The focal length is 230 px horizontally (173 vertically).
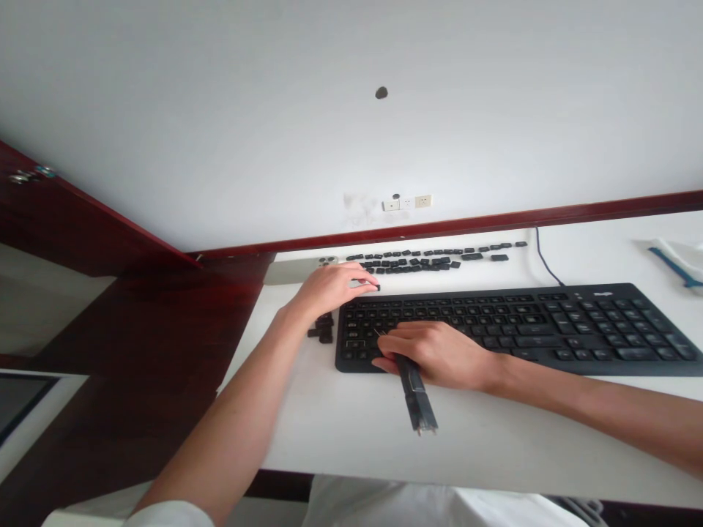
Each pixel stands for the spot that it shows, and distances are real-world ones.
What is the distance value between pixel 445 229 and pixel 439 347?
4.395 ft

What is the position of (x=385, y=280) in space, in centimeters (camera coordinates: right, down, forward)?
(6.3, 4.3, 41.9)

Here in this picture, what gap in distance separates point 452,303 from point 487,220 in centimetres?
119.7

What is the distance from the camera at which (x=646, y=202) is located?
45.78 inches

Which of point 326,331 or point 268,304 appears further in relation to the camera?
point 268,304

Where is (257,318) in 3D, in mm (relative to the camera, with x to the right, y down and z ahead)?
(-177, 139, 434)

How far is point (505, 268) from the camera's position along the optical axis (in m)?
0.385

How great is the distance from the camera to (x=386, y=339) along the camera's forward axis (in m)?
0.278

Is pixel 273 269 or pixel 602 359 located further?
pixel 273 269

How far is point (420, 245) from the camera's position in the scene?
1.528 feet

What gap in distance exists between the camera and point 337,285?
13.06 inches

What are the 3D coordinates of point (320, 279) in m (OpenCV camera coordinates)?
(-0.045, 0.031, 0.335)

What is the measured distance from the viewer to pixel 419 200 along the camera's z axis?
123.7cm

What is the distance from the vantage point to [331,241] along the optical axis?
5.379 ft

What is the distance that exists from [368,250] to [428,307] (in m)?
0.208

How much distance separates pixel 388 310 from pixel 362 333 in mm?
63

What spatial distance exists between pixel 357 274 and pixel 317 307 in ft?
0.293

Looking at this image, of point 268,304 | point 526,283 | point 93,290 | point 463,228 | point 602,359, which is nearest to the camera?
point 602,359

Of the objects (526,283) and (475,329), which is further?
(526,283)

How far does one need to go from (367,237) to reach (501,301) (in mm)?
1322

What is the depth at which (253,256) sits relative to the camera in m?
1.669

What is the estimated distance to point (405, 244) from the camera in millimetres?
481

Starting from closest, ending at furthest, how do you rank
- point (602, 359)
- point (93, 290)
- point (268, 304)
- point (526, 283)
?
1. point (602, 359)
2. point (526, 283)
3. point (268, 304)
4. point (93, 290)
